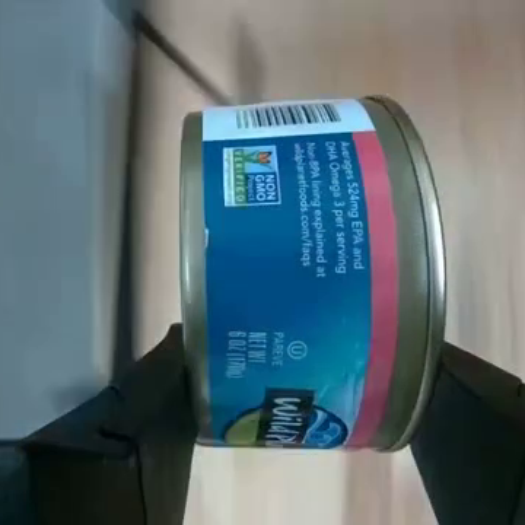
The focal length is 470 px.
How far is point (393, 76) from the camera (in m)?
0.376
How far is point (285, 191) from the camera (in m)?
0.081
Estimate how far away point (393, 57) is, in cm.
37.7
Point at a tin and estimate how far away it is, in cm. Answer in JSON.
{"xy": [309, 271], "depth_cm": 7.8}
